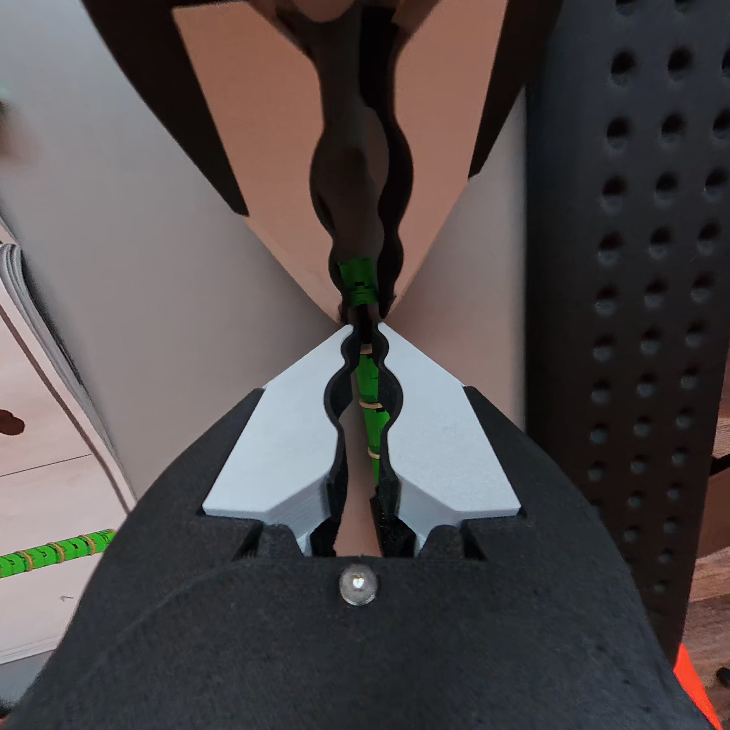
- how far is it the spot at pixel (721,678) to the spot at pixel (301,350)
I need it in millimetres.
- 2345 millimeters
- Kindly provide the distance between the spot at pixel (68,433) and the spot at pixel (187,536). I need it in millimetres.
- 132 millimeters
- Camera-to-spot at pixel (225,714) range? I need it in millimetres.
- 40 millimeters
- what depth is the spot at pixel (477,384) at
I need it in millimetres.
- 170 millimeters
